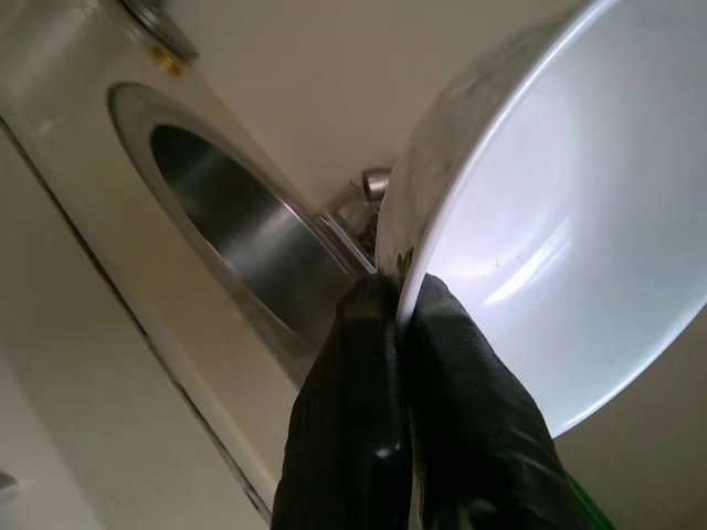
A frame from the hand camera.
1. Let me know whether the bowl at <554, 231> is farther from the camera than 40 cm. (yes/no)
No.
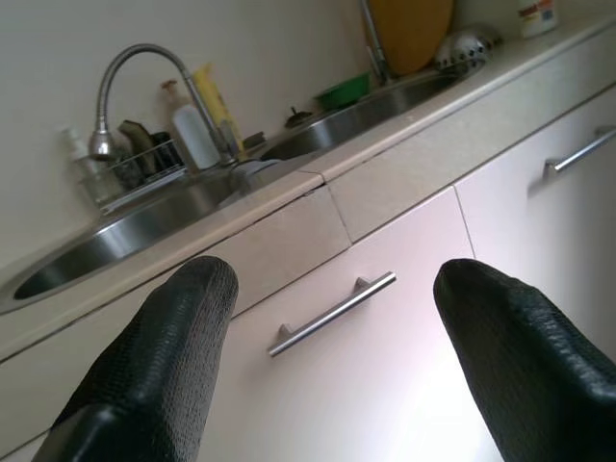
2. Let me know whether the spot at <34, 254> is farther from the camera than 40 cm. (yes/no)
Yes.
